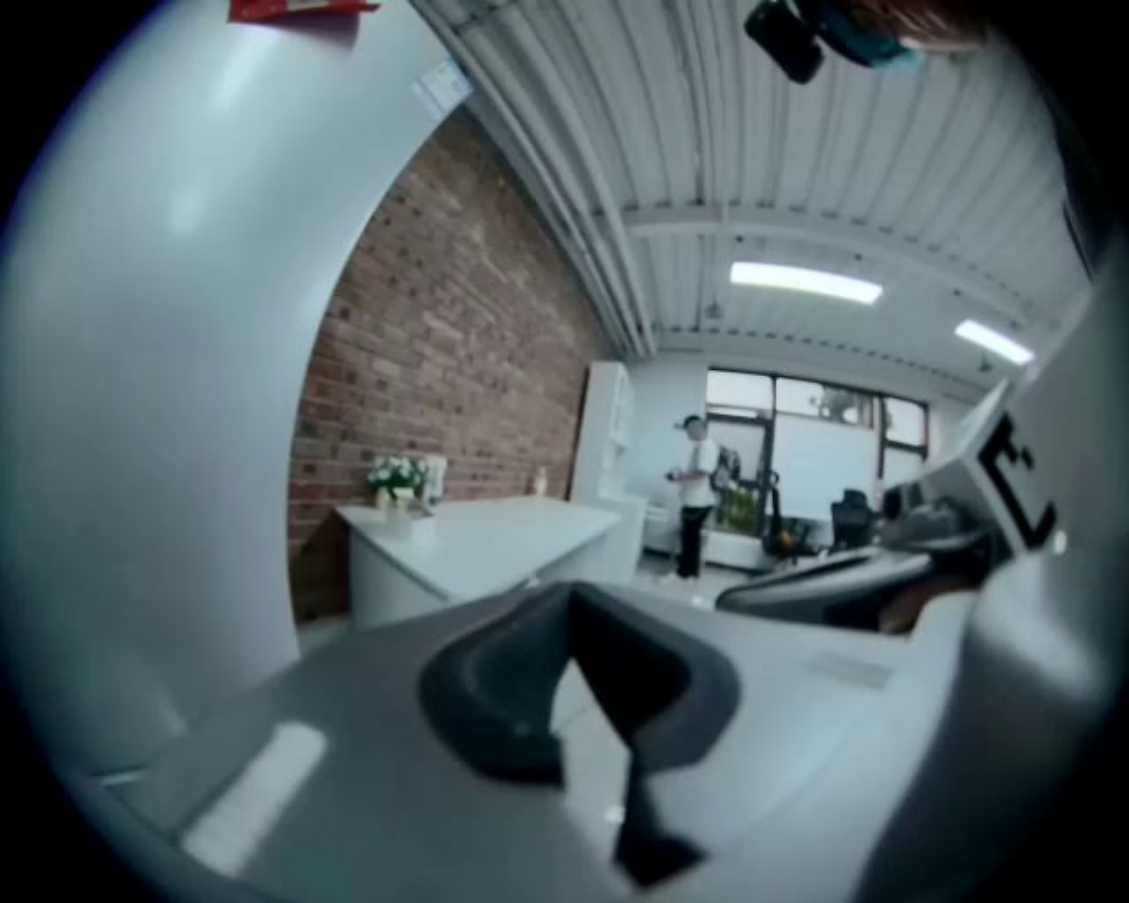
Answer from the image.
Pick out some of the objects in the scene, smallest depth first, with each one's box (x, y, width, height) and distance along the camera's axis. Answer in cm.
- green potted plant: [367, 457, 58, 54]; 76.6 cm
- white shelf cabinet: [570, 362, 76, 220]; 212.9 cm

